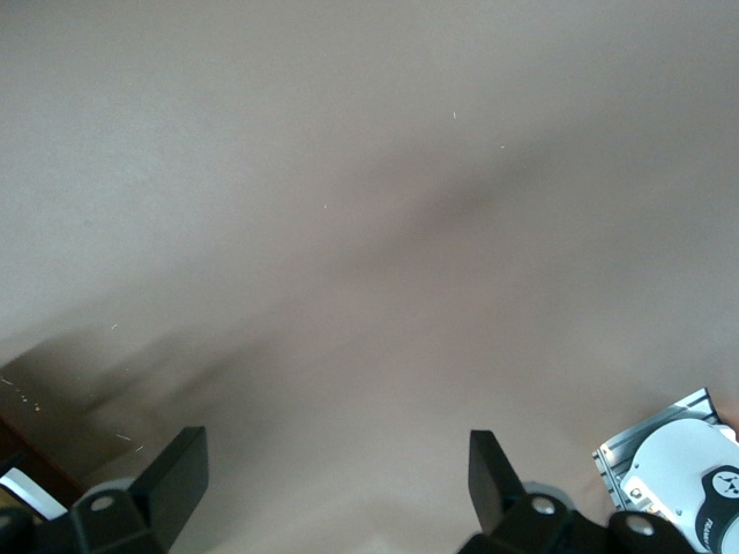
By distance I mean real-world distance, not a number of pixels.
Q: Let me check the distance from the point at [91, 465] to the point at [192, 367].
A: 19.0 cm
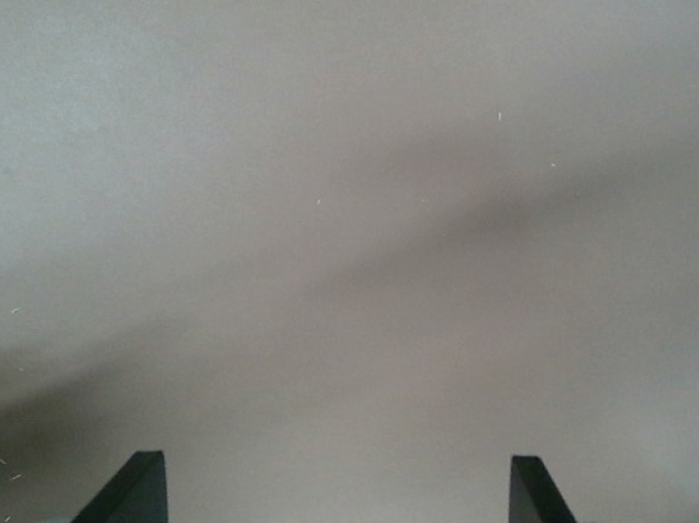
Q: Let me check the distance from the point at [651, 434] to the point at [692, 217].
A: 20.4 cm
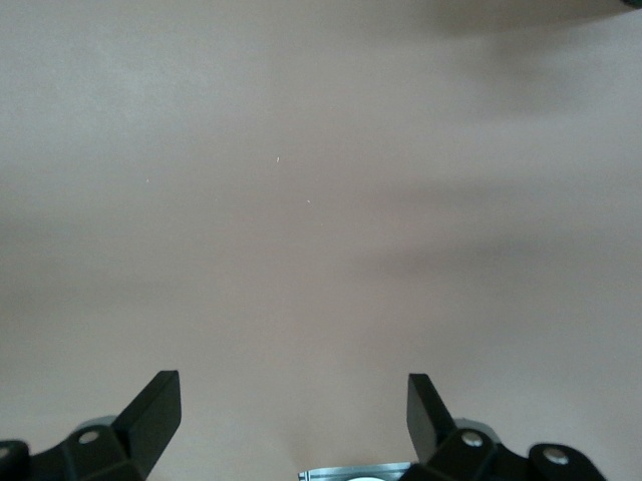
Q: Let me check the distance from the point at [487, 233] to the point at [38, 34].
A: 61.7 cm
